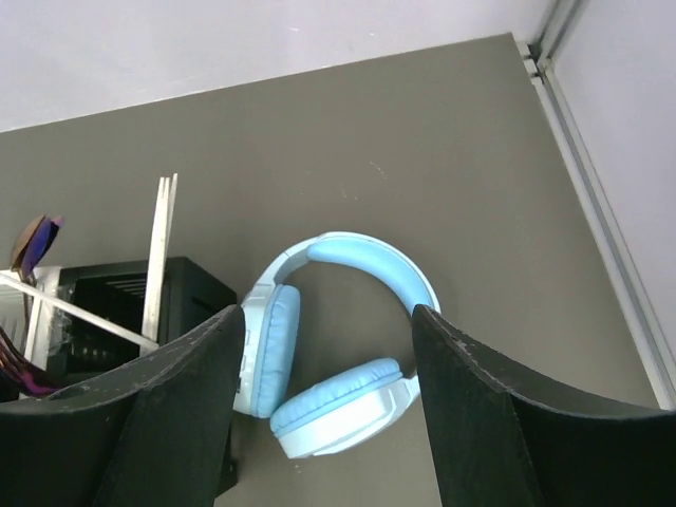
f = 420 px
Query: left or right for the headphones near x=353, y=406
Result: right
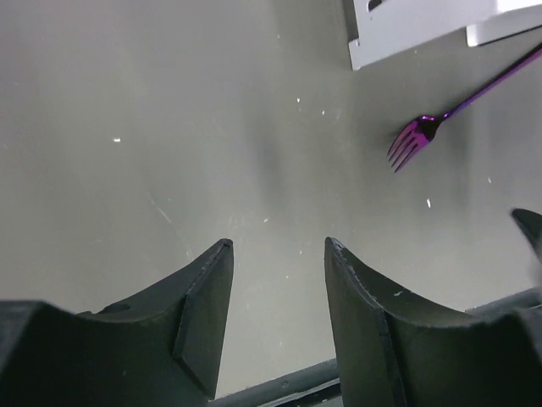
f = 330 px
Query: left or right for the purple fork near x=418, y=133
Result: right
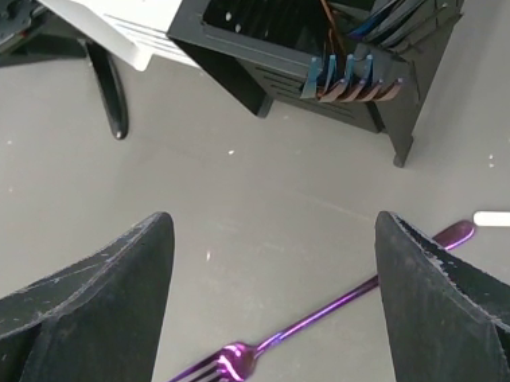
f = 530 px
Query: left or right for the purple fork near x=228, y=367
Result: left
